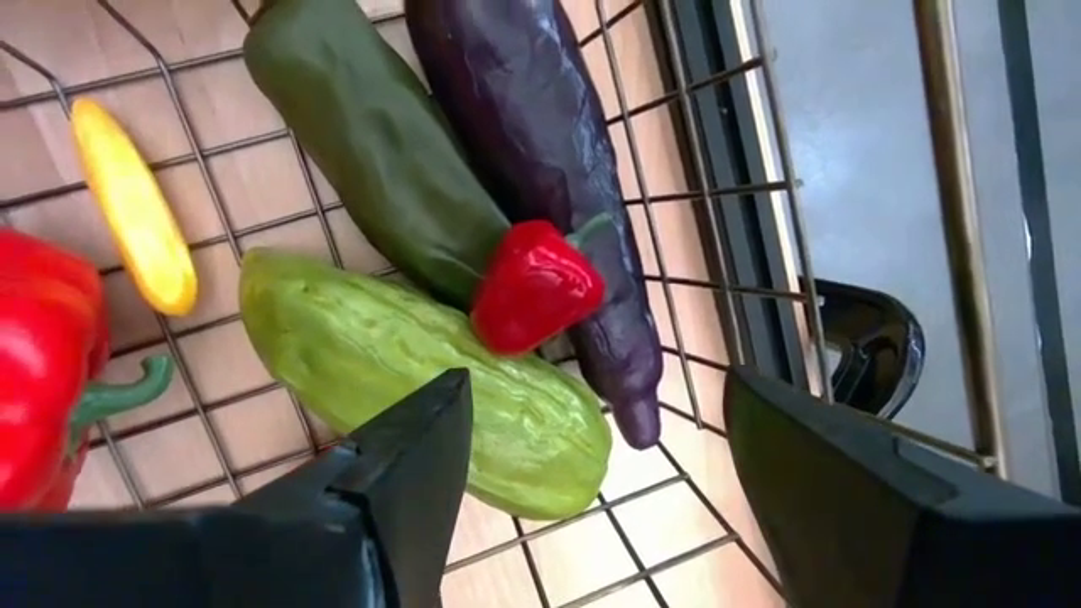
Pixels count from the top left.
If you cut the photo in half but wanted to keep the yellow chilli, which half would you keep, right or left?
[A] right
[B] left
Answer: B
If the yellow chilli's image x-coordinate (increasing rightward) were mistakenly reported using the eggplant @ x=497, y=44's, would the value be too small or too large?
[A] too small
[B] too large
Answer: B
